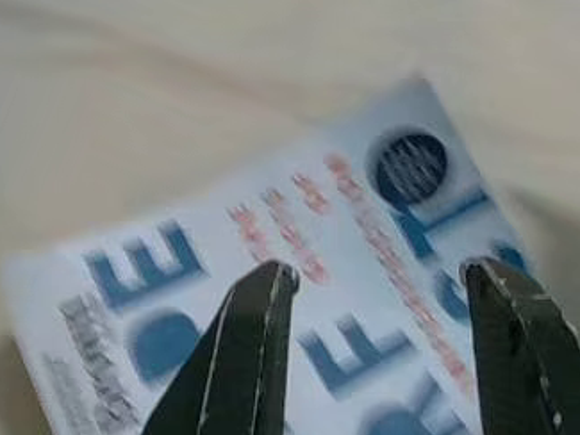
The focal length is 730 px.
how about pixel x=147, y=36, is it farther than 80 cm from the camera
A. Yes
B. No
B.
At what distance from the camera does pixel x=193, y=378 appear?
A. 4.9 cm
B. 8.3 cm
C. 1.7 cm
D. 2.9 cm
B.
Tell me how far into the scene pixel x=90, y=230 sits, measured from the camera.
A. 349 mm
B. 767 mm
A.
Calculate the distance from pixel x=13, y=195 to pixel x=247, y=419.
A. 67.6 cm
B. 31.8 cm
B.
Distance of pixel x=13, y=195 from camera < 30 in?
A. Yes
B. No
A.
